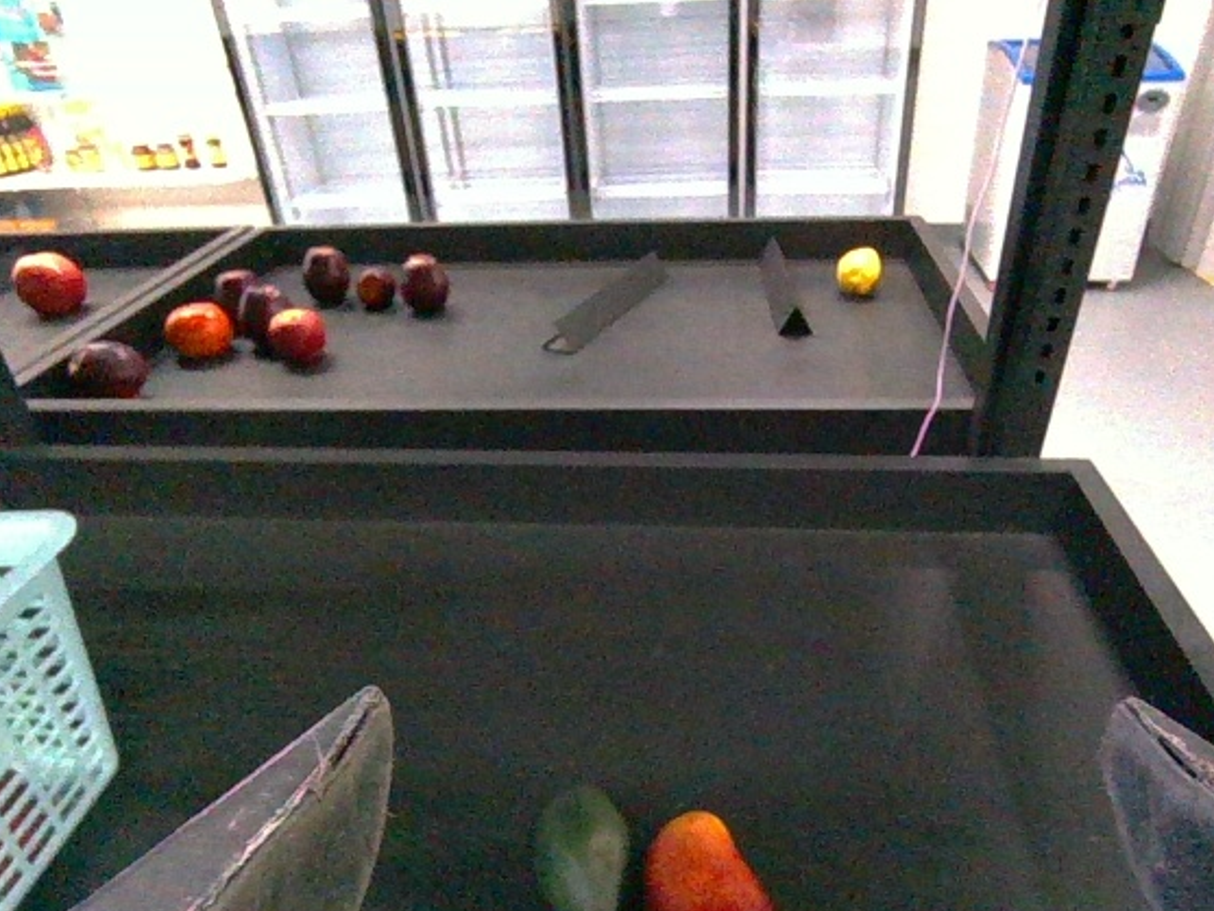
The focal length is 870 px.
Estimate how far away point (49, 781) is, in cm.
51.0
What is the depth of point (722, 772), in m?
0.59
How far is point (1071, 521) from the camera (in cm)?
78.3
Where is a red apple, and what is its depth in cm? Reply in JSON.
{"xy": [105, 369], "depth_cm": 108.0}
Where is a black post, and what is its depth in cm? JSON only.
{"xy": [1095, 51], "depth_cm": 61.5}
